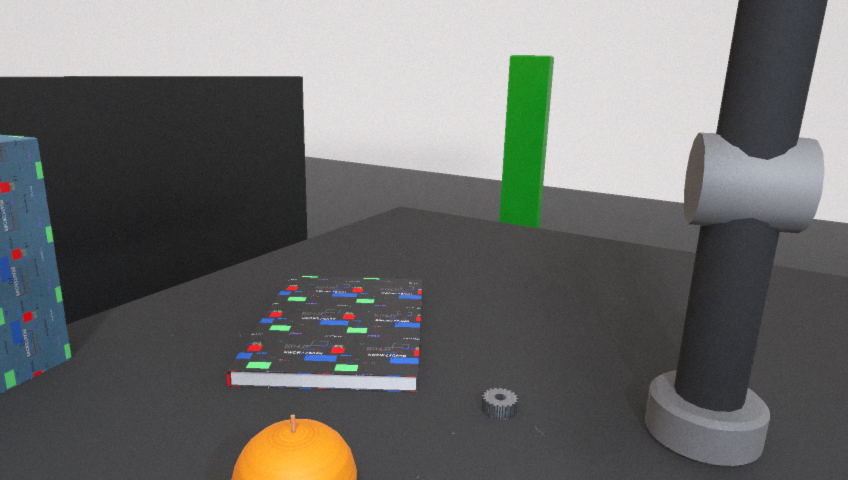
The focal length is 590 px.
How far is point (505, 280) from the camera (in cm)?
75.3
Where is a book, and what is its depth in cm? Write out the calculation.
Position in the image: (336, 337)
Endpoints: (254, 331), (419, 336)
Apparent size = sqrt((419 - 254)^2 + (336 - 331)^2) = 165 px
True size ≈ 15.5 cm
Depth = focal length * true size / apparent size = 590 * 15.5 / 165 = 55.4 cm
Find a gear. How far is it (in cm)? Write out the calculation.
Position in the image: (499, 404)
Endpoints: (482, 404), (517, 404)
Apparent size = 517 - 482 = 35 px
True size ≈ 2.7 cm
Depth = focal length * true size / apparent size = 590 * 2.7 / 35 = 45.5 cm
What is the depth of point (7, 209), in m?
0.46
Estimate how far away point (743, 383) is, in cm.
40.7
